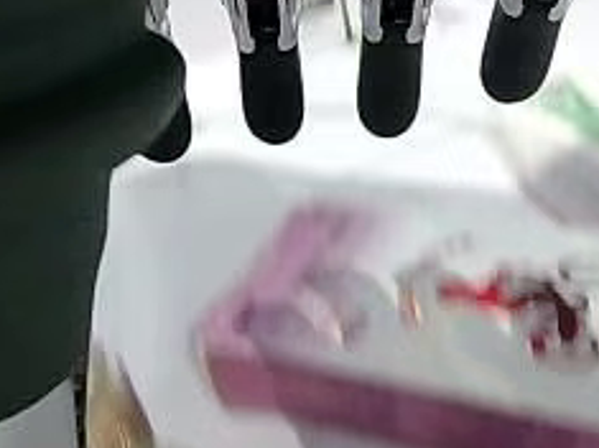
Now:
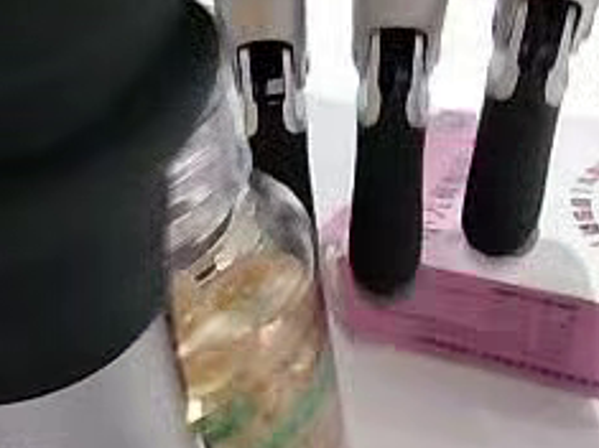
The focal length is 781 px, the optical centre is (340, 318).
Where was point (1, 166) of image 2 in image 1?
on the gripper
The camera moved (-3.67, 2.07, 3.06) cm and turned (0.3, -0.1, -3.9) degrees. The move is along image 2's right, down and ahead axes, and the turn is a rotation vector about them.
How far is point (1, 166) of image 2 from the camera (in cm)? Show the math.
Match in image 1: it moves with the camera, so can't triangulate
Depth by eye ≈ 4.7 cm
